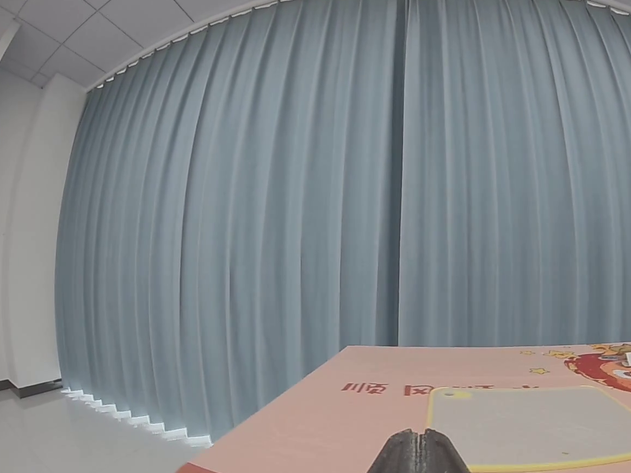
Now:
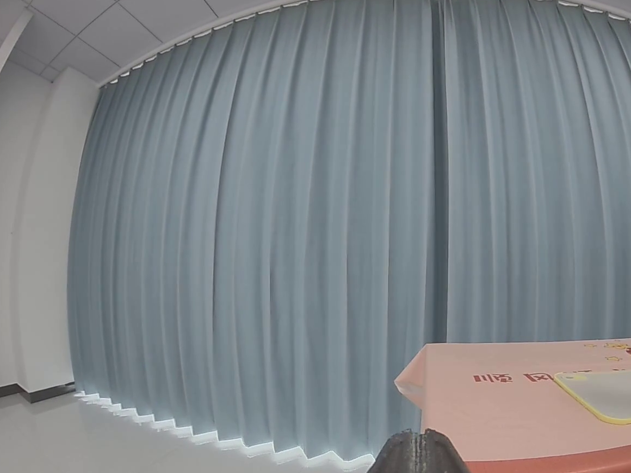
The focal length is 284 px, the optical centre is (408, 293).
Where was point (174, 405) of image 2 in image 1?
[148, 402]
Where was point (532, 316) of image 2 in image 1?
[492, 316]
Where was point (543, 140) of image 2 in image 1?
[508, 132]
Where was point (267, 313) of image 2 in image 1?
[227, 312]
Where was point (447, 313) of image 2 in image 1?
[399, 313]
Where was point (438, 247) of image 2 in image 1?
[391, 246]
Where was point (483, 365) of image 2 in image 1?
[377, 371]
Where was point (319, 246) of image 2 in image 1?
[276, 245]
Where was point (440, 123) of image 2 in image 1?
[398, 118]
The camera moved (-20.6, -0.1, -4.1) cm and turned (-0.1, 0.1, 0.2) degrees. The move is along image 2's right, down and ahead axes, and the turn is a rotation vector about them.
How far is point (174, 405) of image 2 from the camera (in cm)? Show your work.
Match in image 1: (148, 402)
Lens distortion: too large to triangulate
Depth by eye ~ 137.0 cm
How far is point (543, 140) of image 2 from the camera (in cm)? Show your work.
Match in image 1: (508, 132)
Lens distortion: too large to triangulate
Depth by eye ~ 123.0 cm
